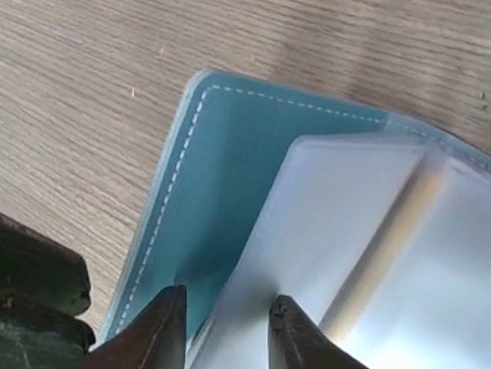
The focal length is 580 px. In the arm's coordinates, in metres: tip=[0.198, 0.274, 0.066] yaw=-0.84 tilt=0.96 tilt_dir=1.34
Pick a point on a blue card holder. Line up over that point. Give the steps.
Blue card holder: at (235, 128)
Going straight down, the gripper lands at: (225, 304)
Gap right in the image ≈ 0.014 m
Gap up in the image ≈ 0.044 m
Image right, in the arm's axes = (cos(yaw), sin(yaw)) = (cos(-0.84), sin(-0.84)) = (0.667, -0.745)
Image up, in the arm's axes = (-sin(yaw), cos(yaw)) = (0.745, 0.667)
Move = gap right × image right + gap up × image up = 0.014 × (0.667, -0.745) + 0.044 × (0.745, 0.667) = (0.042, 0.019) m
Target = tip + move = (0.198, 0.274) + (0.042, 0.019) = (0.240, 0.293) m
Distance to move = √(0.042² + 0.019²) = 0.046 m
Lined up before moving (within 0.02 m)? 0.046 ≥ 0.02, so no
